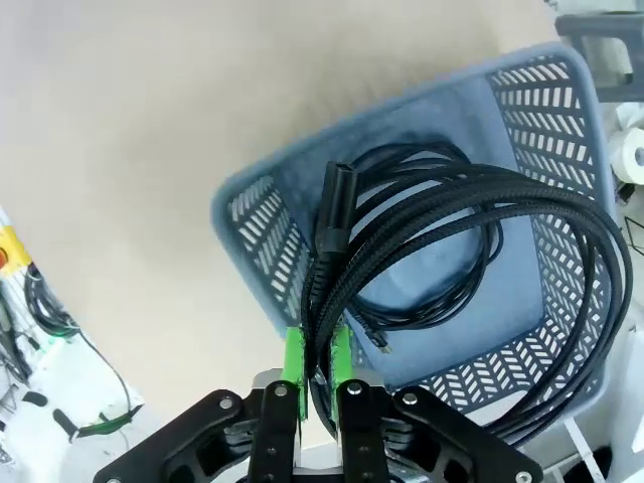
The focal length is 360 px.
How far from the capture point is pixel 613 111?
996 mm

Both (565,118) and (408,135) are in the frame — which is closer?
(565,118)

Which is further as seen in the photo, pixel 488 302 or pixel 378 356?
pixel 378 356

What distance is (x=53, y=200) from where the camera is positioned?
0.305 metres

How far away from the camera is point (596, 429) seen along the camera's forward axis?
1.656 meters

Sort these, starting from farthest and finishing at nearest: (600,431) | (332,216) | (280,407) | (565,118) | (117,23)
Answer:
(600,431)
(117,23)
(565,118)
(332,216)
(280,407)

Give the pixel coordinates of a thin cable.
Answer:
[423, 320]

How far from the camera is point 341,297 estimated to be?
0.137 m

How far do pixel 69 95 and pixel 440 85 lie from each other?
12.59 inches

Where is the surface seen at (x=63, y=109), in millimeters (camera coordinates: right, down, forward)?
(-246, -134, 267)

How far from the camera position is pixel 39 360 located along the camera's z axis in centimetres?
50.0

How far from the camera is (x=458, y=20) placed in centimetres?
24.0

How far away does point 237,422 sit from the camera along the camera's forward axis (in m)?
0.097

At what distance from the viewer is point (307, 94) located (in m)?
0.269

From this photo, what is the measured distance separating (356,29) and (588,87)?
17.7 centimetres

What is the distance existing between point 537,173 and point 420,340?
20.1cm

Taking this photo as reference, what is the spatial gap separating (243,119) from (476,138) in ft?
0.634

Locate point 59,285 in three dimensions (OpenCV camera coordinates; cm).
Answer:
(-30.6, 4.2, 34.7)
